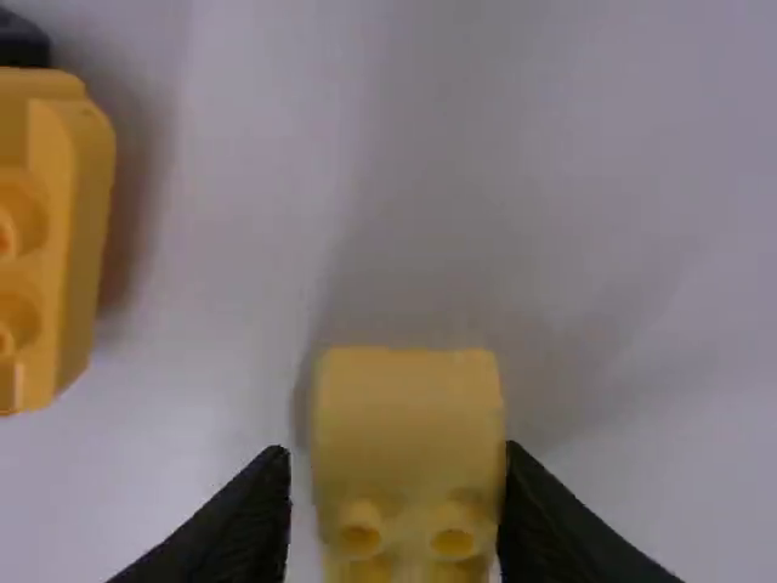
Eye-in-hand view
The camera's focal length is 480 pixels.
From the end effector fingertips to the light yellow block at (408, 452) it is 2 cm.
